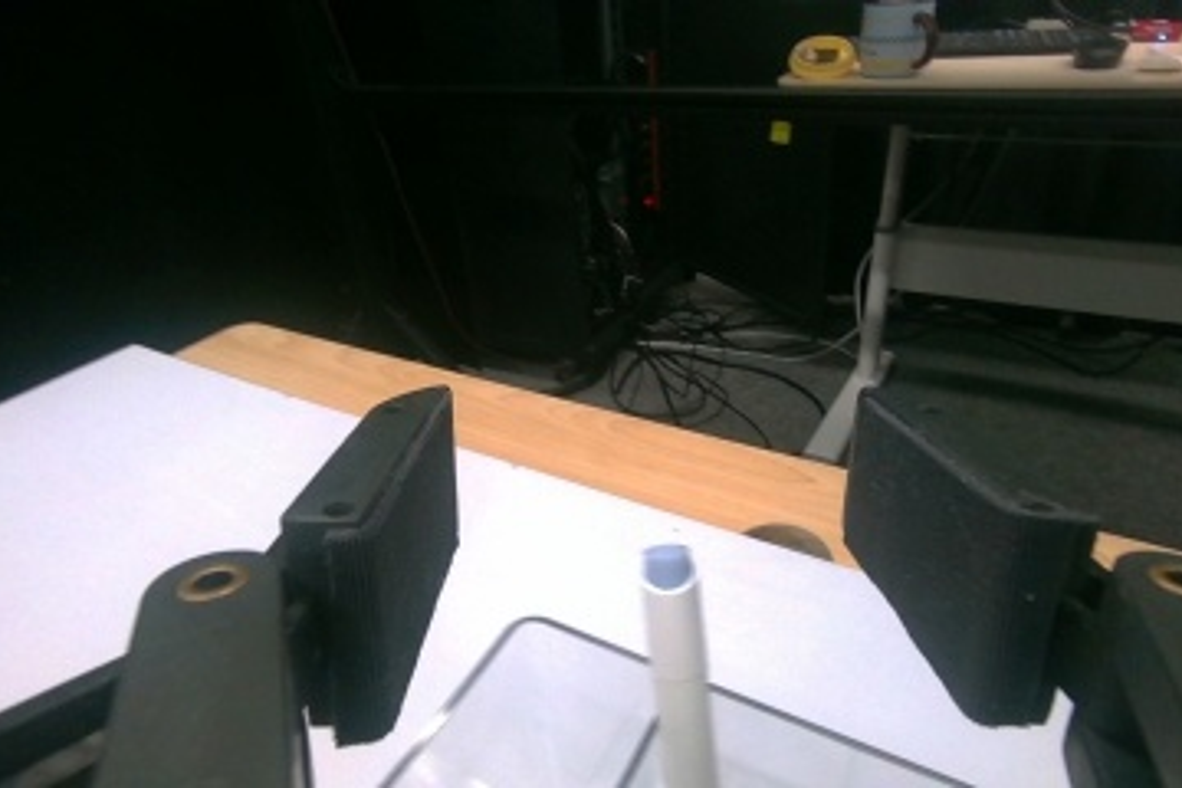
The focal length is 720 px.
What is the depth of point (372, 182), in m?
1.392
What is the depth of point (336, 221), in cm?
138.9
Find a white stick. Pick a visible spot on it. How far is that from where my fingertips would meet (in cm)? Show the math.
Where the fingertips would meet: pixel (633, 435), depth ≈ 11.2 cm
White stick: pixel (678, 674), depth ≈ 15.5 cm
Forward = object depth - fingertip depth = 15.5 - 11.2 = 4.3 cm
Right of the fingertips ≈ 1.3 cm
Down from the fingertips ≈ 5.5 cm
Total distance = √(forward² + right² + down²) = √(4.3² + 1.3² + 5.5²) = 7.1 cm
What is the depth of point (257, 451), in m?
0.452
